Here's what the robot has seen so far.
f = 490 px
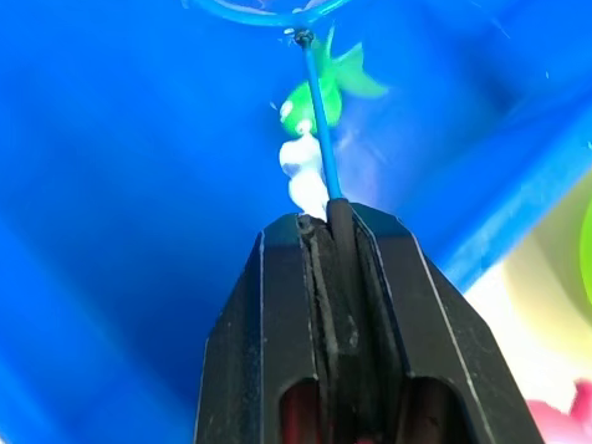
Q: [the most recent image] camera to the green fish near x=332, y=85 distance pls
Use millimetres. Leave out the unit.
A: 181
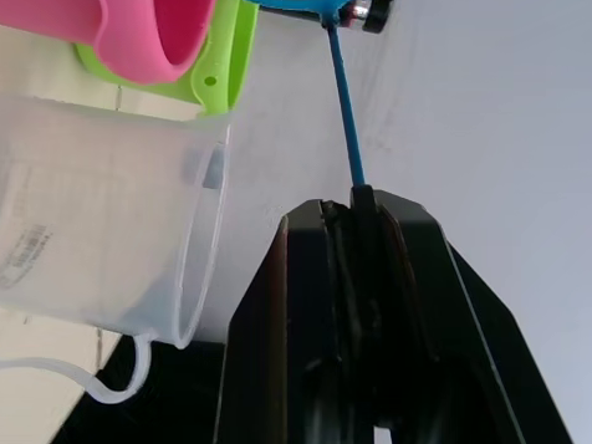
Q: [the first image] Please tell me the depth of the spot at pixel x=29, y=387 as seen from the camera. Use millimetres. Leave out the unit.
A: 104
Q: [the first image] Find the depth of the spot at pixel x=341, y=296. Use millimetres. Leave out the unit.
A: 70
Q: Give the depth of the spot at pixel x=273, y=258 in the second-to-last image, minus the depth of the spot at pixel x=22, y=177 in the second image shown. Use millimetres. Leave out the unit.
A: -104
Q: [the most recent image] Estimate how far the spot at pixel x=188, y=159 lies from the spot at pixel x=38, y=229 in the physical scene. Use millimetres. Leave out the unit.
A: 61
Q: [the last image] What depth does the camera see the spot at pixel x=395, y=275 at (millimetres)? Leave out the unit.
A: 67
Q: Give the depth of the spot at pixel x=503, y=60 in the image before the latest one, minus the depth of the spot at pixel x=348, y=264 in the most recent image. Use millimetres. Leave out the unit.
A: 112
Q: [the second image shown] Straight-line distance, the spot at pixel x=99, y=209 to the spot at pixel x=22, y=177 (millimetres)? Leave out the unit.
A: 32
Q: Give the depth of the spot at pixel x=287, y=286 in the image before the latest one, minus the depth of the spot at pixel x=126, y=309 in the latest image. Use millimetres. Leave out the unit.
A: -117
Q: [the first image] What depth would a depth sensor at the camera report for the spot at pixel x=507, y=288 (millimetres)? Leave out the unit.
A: 194
